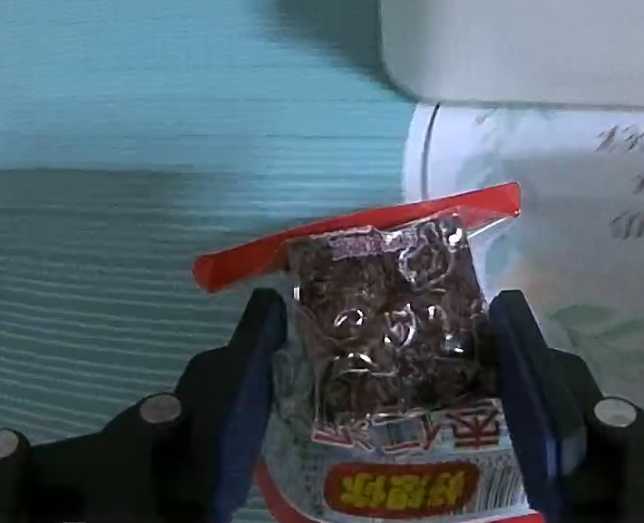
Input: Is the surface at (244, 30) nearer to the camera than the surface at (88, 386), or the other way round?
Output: surface at (88, 386)
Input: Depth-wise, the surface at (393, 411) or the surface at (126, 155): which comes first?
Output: surface at (393, 411)
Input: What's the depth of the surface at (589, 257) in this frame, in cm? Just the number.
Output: 17.3
